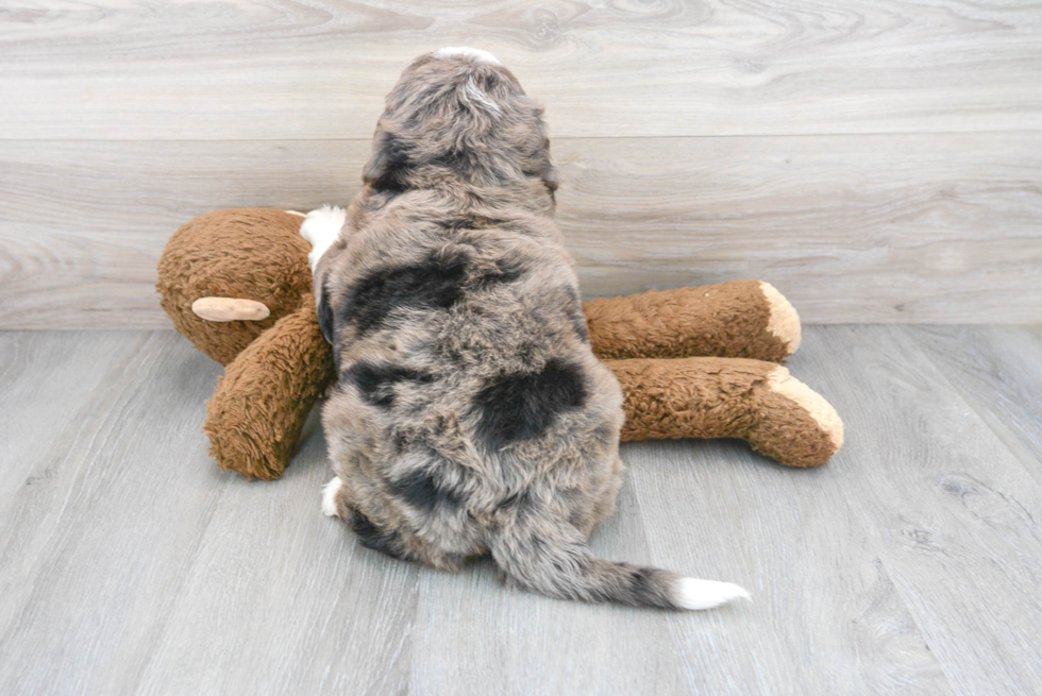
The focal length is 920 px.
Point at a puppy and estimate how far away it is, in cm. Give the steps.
Position in the image: (471, 351)
Edge pixels: (407, 70), (526, 589)
Apparent size = sqrt((526 - 407)^2 + (589 - 70)^2) = 532 px
Real size: about 32.7 cm
Depth = focal length * real size / apparent size = 920 * 32.7 / 532 = 56.5 cm
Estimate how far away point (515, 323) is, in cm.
56.2
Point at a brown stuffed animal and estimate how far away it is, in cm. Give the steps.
Position in the image: (635, 341)
Edge pixels: (162, 304), (837, 416)
Apparent size = sqrt((837 - 162)^2 + (416 - 304)^2) = 684 px
Real size: about 49.8 cm
Depth = focal length * real size / apparent size = 920 * 49.8 / 684 = 67.0 cm
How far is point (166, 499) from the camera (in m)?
0.644
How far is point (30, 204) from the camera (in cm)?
78.2
